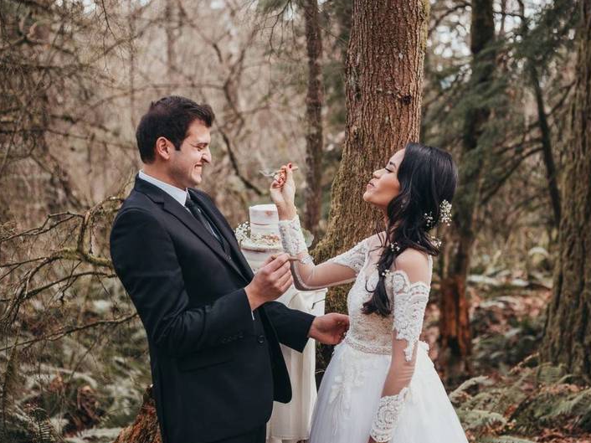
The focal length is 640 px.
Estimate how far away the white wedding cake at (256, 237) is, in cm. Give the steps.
Edges: (256, 205), (256, 271)
True size ~ 36.8 cm
Size in the image = 271 - 205 = 66 px
Depth = focal length * true size / size in the image = 640 * 36.8 / 66 = 356.8 cm
